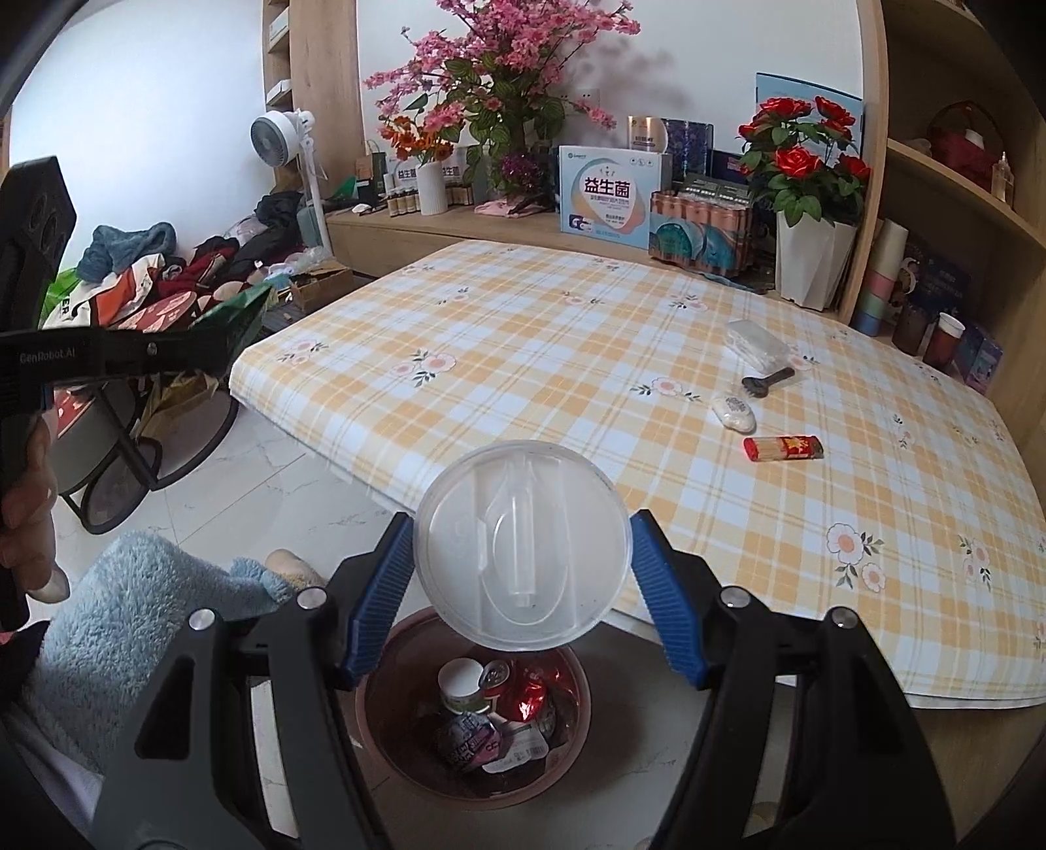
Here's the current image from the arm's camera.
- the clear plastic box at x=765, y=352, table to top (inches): 1.0
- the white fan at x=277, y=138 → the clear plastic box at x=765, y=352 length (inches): 70.9
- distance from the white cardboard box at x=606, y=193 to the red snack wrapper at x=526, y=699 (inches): 39.9
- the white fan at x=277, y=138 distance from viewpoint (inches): 43.4
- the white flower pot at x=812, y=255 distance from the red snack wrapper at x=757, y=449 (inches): 20.5
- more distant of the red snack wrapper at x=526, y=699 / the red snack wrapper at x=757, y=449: red snack wrapper at x=526, y=699
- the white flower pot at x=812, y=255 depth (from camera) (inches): 21.6
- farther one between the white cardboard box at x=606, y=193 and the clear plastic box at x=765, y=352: white cardboard box
